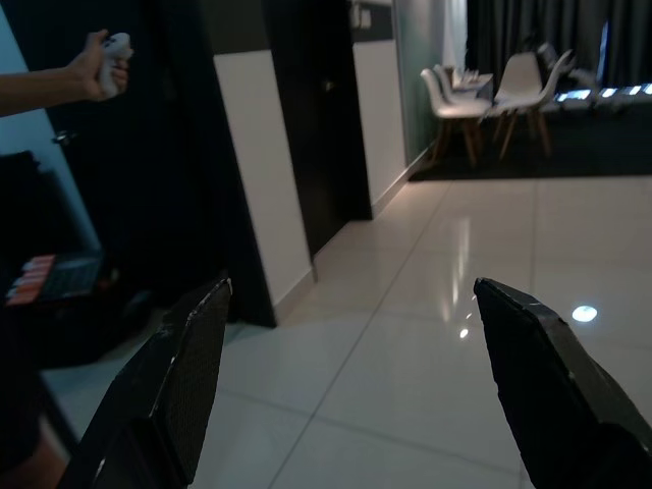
<question>Which has the larger distance to the camera, pixel (155, 404) or pixel (205, 313)?</question>
<answer>pixel (205, 313)</answer>
<question>Let me know whether pixel (180, 449) is farther from the camera than 0.2 metres. Return a boolean.</question>
<answer>false</answer>
<question>What's the range from the camera to pixel (192, 335) (m)?</question>
<answer>0.082 metres</answer>
<question>distance camera pixel (530, 469)
Report lengths in m.</question>
<answer>0.082 metres</answer>
<question>Give me the direct distance from pixel (530, 469) to pixel (205, 313). Report lengths in m.</question>
<answer>0.075 metres</answer>
